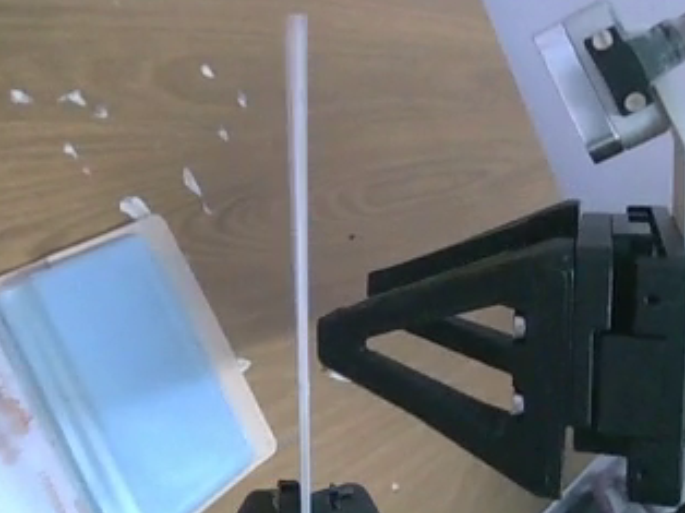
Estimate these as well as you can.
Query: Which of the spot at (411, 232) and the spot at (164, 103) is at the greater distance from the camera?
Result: The spot at (411, 232)
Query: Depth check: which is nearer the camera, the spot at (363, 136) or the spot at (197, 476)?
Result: The spot at (197, 476)
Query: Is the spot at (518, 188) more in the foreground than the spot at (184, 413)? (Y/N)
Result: N
